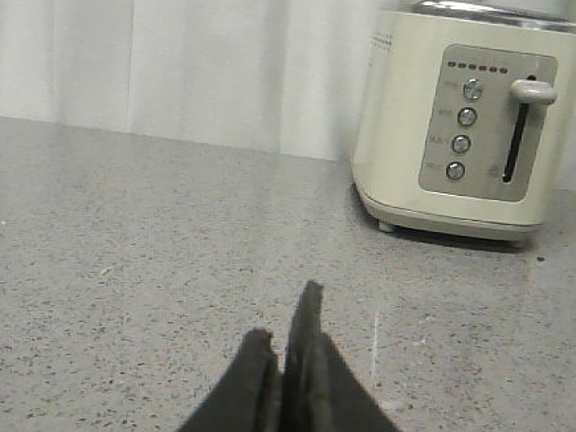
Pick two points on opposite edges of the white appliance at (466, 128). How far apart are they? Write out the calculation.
Real size ≈ 16.8 cm
Edge pixels: (449, 232), (487, 5)
Size in pixels = √((487 − 449)² + (232 − 5)²) = 230 px
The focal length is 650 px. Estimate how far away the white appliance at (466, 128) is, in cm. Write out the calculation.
Depth = focal length × real size ÷ size in pixels = 650 × 16.8 ÷ 230 = 47.5 cm
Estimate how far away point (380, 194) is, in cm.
51.9
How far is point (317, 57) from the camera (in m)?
0.734
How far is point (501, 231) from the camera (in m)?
0.511
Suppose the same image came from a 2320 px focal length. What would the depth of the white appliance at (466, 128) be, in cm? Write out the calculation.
Depth = focal length × real size ÷ size in pixels = 2320 × 16.8 ÷ 230 = 169.5 cm
